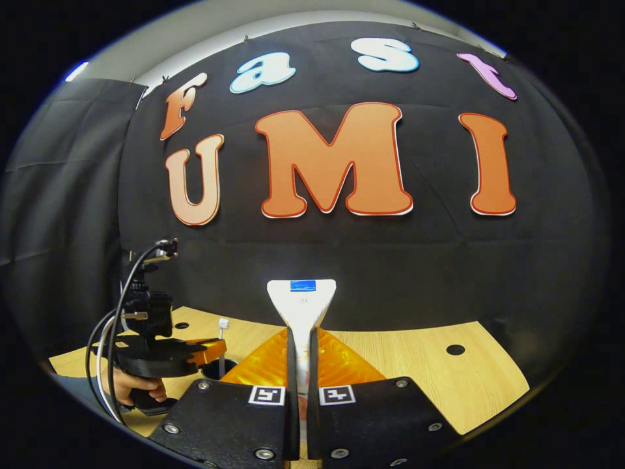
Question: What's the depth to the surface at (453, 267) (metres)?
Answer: ~0.421 metres

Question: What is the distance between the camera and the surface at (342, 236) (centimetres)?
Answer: ~47.8 centimetres

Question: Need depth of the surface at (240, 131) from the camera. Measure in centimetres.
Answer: ~48.9 centimetres

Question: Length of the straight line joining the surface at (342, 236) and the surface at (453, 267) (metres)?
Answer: ~0.297 metres

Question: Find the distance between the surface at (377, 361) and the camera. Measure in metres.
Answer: ~0.375 metres

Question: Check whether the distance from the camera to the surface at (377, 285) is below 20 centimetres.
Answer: no

